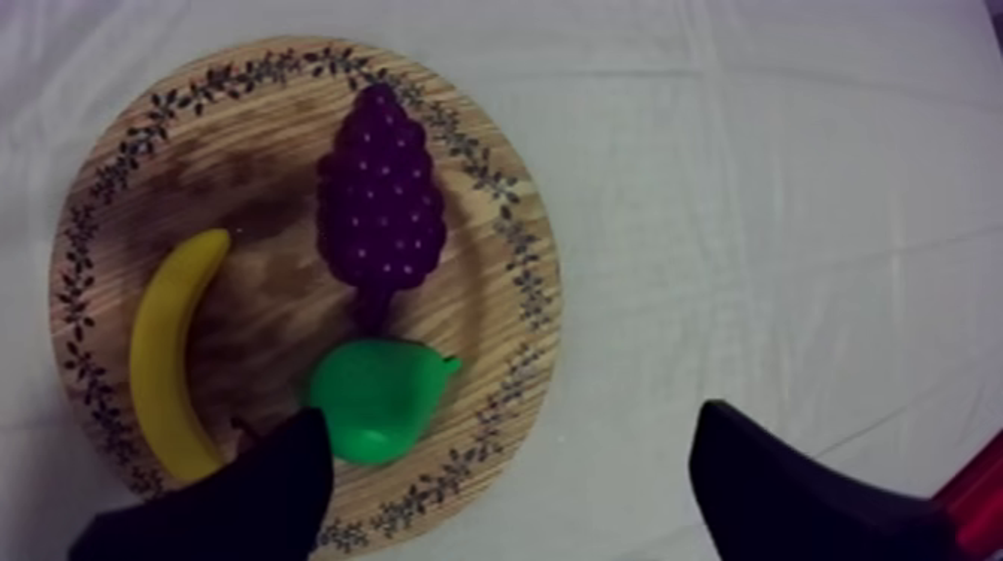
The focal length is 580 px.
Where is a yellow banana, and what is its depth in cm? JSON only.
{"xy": [166, 351], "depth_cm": 27.9}
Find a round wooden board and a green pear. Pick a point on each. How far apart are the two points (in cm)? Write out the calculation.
Round wooden board: at (118, 194), depth: about 29.2 cm
Green pear: at (376, 397), depth: about 30.7 cm
Gap across the image: about 20.2 cm
Depth gap = 30.7 - 29.2 = 1.5 cm
Straight-line distance = sqrt(gap across the image^2 + depth gap^2) = sqrt(20.2^2 + 1.5^2) = 20.3 cm
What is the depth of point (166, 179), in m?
0.304
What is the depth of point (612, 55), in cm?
40.9
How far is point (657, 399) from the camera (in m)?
0.408
